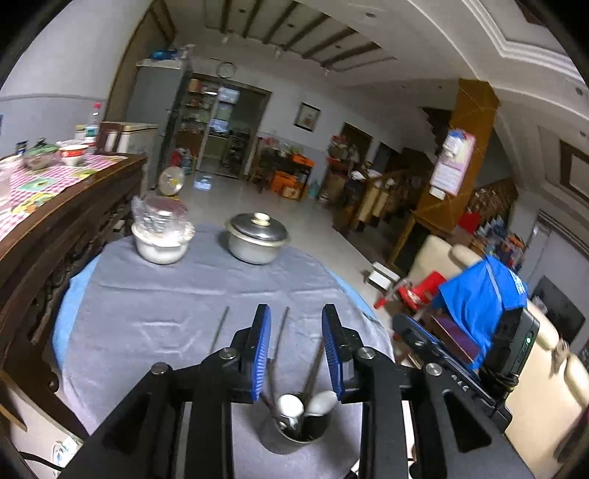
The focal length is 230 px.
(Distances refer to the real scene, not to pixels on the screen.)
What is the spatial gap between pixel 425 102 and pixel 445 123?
689 mm

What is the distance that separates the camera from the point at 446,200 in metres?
1.836

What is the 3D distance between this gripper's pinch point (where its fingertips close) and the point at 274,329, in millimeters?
395

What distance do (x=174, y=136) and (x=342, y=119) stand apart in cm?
363.6

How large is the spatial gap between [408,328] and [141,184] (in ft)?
3.592

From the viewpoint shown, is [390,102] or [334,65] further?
[390,102]

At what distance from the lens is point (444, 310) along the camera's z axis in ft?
4.093

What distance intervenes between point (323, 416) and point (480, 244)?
133.74 inches

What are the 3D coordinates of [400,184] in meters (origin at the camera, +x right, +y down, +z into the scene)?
(1.770, -1.140, 3.337)

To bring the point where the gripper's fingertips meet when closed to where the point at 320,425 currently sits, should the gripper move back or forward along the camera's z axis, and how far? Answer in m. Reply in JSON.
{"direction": "forward", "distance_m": 0.106}

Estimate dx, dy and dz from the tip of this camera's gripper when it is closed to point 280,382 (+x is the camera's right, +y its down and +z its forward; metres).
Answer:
(-0.026, 0.209, 0.244)

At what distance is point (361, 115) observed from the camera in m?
4.505

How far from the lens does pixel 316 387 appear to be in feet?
1.268

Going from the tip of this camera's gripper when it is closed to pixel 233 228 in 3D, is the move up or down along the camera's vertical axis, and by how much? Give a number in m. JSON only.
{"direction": "up", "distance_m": 0.108}

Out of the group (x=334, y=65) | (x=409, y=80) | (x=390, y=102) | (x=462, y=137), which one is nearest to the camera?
(x=462, y=137)

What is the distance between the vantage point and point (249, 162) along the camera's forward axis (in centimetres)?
441.2

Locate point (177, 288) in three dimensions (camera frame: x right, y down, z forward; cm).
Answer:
(-28.0, 8.6, 48.9)

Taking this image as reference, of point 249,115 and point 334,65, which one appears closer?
point 334,65

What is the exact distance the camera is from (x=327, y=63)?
9.411 ft

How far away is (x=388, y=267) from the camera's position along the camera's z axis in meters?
2.398

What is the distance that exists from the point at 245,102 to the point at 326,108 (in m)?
1.773

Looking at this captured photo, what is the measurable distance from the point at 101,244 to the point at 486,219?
424.8 centimetres

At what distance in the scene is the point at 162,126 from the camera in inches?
82.07

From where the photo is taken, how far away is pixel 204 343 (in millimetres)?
391

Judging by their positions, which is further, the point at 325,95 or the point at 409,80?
the point at 325,95

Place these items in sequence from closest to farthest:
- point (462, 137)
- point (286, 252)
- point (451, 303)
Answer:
point (286, 252)
point (451, 303)
point (462, 137)

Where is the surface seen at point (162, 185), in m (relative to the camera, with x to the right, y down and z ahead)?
(-1.532, -0.780, 2.238)
